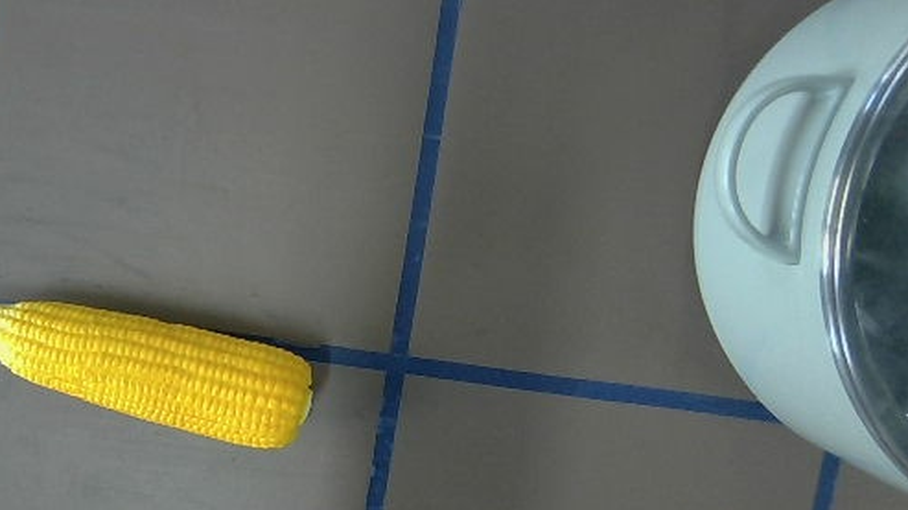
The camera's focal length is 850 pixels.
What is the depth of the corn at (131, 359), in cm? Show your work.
Actual size ≈ 4.6 cm
Edges: (119, 410), (141, 317)
Size in pixels = √((141 − 119)² + (410 − 317)²) = 96 px
Depth = focal length × actual size ÷ size in pixels = 850 × 4.6 ÷ 96 = 40.7 cm
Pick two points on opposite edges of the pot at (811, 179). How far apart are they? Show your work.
Actual size ≈ 18.9 cm
Edges: (809, 17), (809, 439)
Size in pixels = 439 − 17 = 422 px
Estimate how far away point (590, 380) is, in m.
0.455
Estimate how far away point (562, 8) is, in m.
0.437
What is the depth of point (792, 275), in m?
0.330
